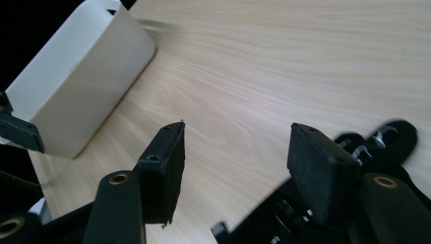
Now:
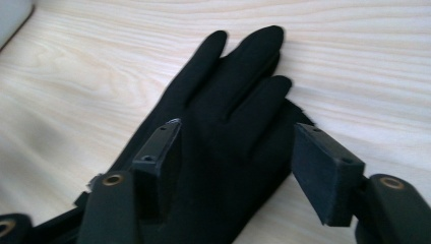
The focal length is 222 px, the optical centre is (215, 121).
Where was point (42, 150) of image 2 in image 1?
hidden
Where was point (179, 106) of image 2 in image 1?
hidden
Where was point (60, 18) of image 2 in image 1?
[178, 62]
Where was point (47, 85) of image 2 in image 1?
hidden
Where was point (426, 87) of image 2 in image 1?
out of view
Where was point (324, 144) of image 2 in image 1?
on the gripper
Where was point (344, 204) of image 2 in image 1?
on the gripper
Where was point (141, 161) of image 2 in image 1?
on the gripper
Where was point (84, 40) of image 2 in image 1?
[200, 86]
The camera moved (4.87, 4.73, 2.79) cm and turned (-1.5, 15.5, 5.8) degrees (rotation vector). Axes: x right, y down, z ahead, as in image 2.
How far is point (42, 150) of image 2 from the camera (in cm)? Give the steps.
Match in image 1: hidden, so can't triangulate
Estimated depth ≈ 21.2 cm
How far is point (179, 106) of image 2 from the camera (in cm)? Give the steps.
Match in image 1: hidden, so can't triangulate
Estimated depth ≈ 17.1 cm
